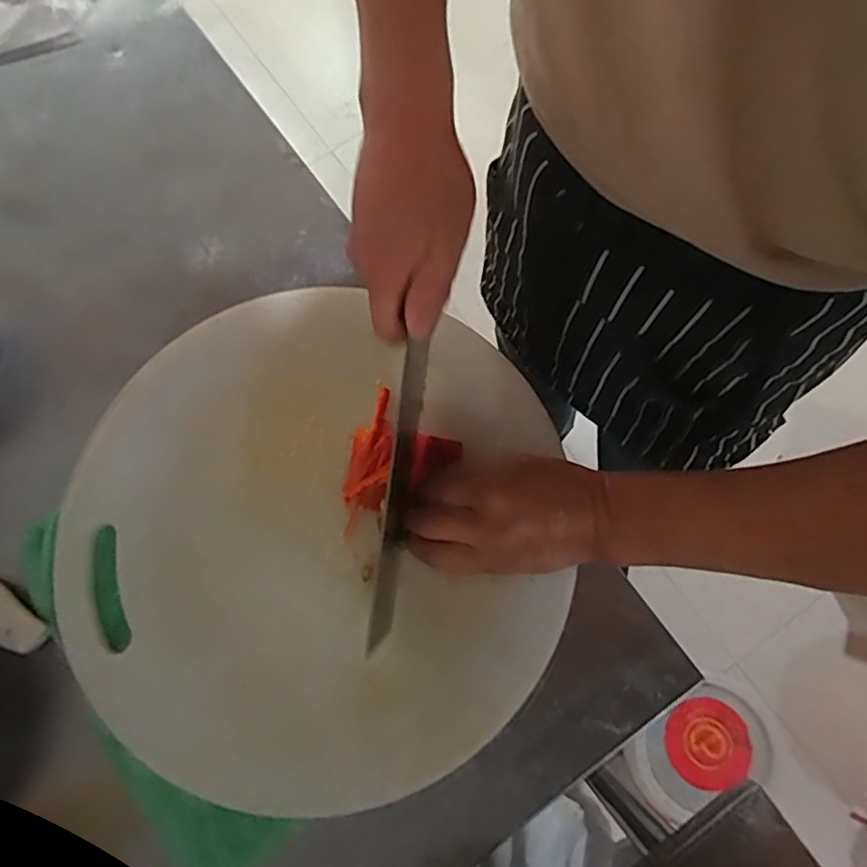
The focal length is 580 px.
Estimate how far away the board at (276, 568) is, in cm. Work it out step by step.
Edge pixels: (313, 288), (313, 817)
Real span ≈ 39.3 cm
Span in the image = 817 - 288 = 529 px
Depth = focal length * real span / span in the image = 580 * 39.3 / 529 = 43.1 cm
